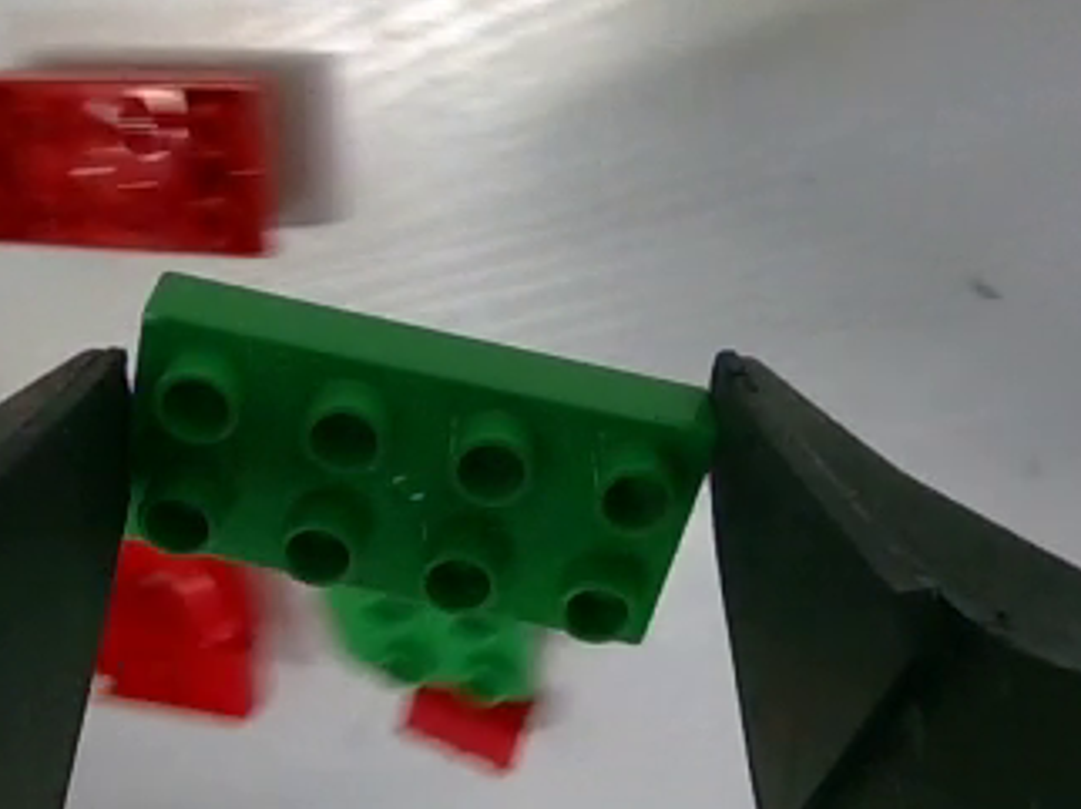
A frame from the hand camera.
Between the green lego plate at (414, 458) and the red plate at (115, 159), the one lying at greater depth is the red plate.
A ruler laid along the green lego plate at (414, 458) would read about 6 cm.
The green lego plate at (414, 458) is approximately 3 cm in width.
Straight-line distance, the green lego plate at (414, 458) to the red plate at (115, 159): 11 cm.
